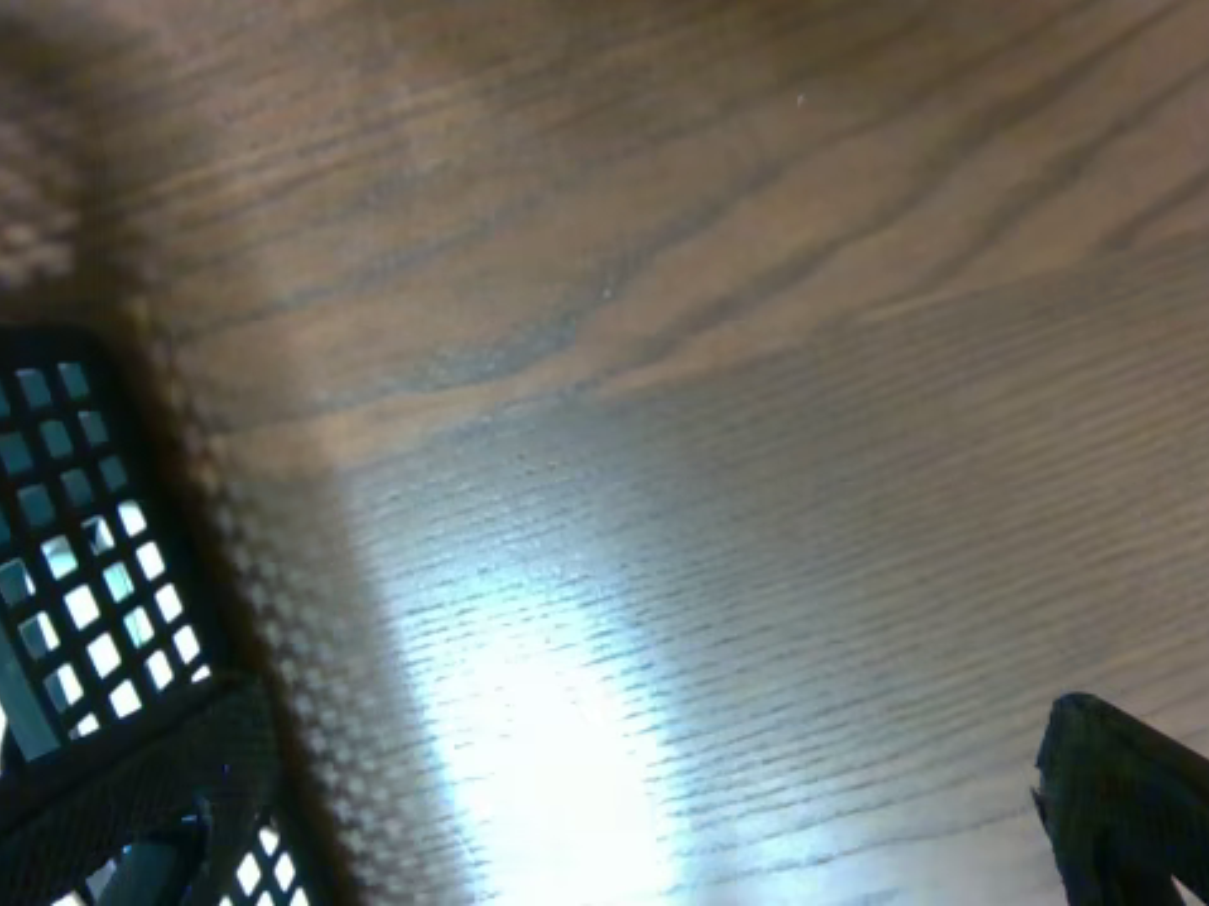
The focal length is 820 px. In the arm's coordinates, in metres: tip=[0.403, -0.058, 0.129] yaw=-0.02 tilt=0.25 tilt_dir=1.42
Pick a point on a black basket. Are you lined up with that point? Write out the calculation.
Black basket: at (18, 531)
Going straight down, the gripper lands at: (635, 481)
Offset right in the image ≈ -0.128 m
Offset up in the image ≈ 0.003 m
Image right, in the arm's axes = (cos(yaw), sin(yaw)) = (cos(-0.02), sin(-0.02)) = (1.000, -0.020)
Image up, in the arm's axes = (-sin(yaw), cos(yaw)) = (0.020, 1.000)
Move = offset right × image right + offset up × image up = -0.128 × (1.000, -0.020) + 0.003 × (0.020, 1.000) = (-0.128, 0.006) m
New position = tip + move = (0.403, -0.058) + (-0.128, 0.006) = (0.275, -0.052) m
Distance to move = √((-0.128)² + 0.006²) = 0.128 m
Lined up (within 0.02 m)? 0.128 ≥ 0.02, so no
